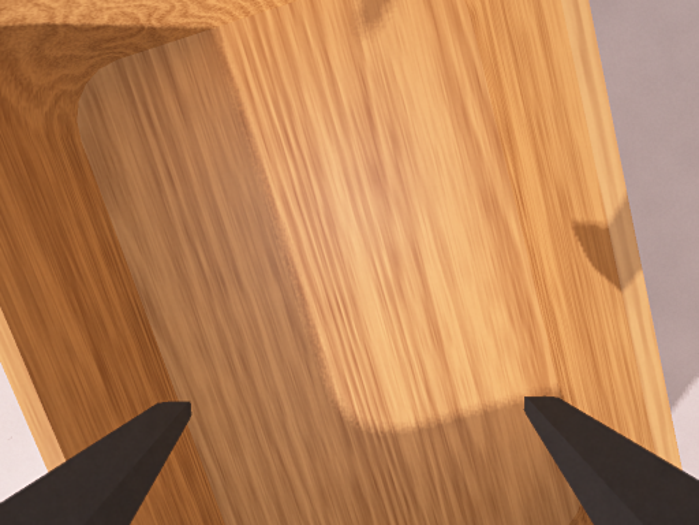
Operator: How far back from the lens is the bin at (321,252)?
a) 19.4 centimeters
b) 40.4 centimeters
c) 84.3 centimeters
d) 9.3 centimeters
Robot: a
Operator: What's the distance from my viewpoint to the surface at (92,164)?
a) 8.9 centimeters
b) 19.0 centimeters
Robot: b
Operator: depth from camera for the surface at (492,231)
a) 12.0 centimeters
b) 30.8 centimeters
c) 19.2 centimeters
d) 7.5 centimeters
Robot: c
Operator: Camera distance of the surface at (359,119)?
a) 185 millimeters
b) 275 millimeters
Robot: a
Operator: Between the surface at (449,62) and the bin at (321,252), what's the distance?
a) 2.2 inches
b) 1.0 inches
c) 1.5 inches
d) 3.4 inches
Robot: d
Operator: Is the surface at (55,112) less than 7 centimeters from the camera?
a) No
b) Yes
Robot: a
